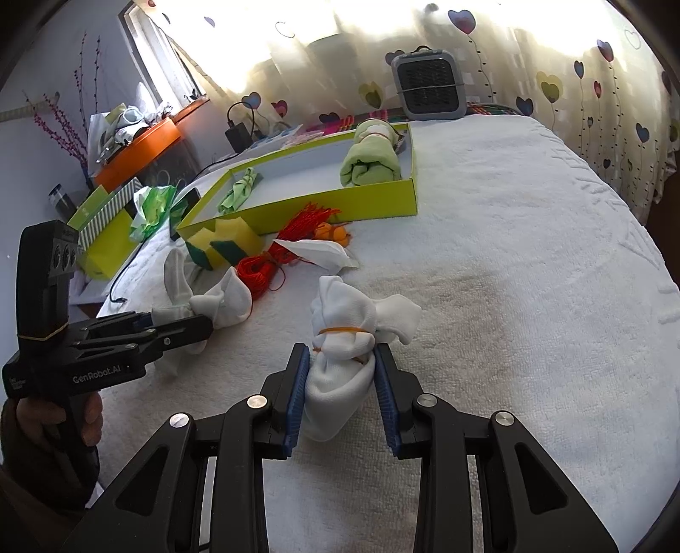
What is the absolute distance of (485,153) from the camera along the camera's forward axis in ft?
0.774

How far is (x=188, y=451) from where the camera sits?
0.054m

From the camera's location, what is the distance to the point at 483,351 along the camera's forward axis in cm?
11.7

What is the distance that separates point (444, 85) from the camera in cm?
30.5

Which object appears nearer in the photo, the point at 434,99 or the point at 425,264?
the point at 425,264

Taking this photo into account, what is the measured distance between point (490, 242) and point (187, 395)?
0.800ft

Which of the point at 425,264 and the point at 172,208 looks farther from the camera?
the point at 172,208

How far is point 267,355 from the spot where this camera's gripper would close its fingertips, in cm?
5.6

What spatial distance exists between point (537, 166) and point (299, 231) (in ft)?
0.857

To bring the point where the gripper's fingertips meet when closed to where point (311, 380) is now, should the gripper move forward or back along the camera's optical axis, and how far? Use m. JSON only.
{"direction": "back", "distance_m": 0.025}

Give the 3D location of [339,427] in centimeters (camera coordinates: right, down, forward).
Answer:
(0.1, 6.1, 10.1)

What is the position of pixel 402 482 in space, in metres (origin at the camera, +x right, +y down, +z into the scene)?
(0.029, 0.088, 0.090)

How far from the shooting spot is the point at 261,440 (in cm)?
6.5

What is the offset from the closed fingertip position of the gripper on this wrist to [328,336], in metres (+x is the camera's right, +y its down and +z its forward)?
(-0.005, -0.013, -0.011)

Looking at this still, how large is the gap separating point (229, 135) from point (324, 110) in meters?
0.232

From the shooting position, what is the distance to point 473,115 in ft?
1.115

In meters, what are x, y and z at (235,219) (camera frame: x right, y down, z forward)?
(-0.091, -0.058, 0.215)

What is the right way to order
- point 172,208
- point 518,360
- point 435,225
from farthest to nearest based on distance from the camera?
point 172,208, point 435,225, point 518,360

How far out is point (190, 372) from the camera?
170 mm

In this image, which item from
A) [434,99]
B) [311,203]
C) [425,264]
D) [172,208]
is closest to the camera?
[425,264]

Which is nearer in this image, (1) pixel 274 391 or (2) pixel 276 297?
(1) pixel 274 391

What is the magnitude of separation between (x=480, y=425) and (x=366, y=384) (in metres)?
0.050

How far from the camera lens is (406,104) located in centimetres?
36.4

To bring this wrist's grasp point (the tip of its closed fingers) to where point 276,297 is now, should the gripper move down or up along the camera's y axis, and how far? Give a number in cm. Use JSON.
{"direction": "up", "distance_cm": 2.7}

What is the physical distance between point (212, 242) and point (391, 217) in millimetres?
158

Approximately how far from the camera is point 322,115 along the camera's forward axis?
525 millimetres
